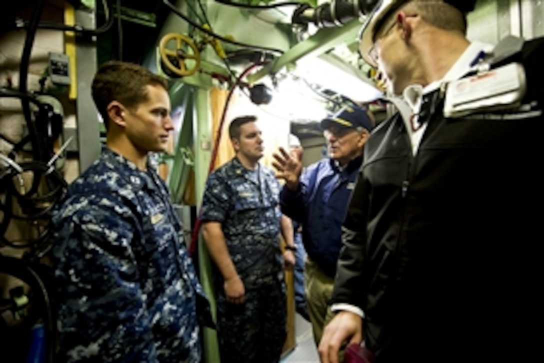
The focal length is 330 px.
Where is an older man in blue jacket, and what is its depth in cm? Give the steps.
Pixel: (324, 202)
Endpoints: (316, 343), (340, 110)
Size in pixels = √((340 − 316)² + (343 − 110)²) = 234 px
Physical size ≈ 117.7 cm
Distance from the camera = focal length × physical size / size in pixels = 330 × 117.7 / 234 = 166.0 cm
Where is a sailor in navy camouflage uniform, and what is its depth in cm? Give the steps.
Pixel: (126, 243)
Endpoints: (124, 64), (128, 361)
Size in pixels = √((128 − 124)² + (361 − 64)²) = 297 px
Physical size ≈ 89.2 cm
Distance from the camera = focal length × physical size / size in pixels = 330 × 89.2 / 297 = 99.1 cm
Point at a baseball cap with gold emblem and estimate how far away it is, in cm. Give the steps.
Pixel: (349, 119)
Endpoints: (321, 121), (370, 118)
Size in pixels = √((370 − 321)² + (121 − 118)²) = 49 px
Physical size ≈ 25.4 cm
Distance from the camera = focal length × physical size / size in pixels = 330 × 25.4 / 49 = 171.1 cm
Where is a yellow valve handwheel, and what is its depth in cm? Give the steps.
Pixel: (179, 54)
Endpoints: (164, 35), (194, 72)
Size in pixels = √((194 − 164)² + (72 − 35)²) = 48 px
Physical size ≈ 22.3 cm
Distance from the camera = focal length × physical size / size in pixels = 330 × 22.3 / 48 = 153.3 cm
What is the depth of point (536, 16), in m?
0.90
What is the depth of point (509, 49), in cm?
73.5
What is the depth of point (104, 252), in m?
0.89
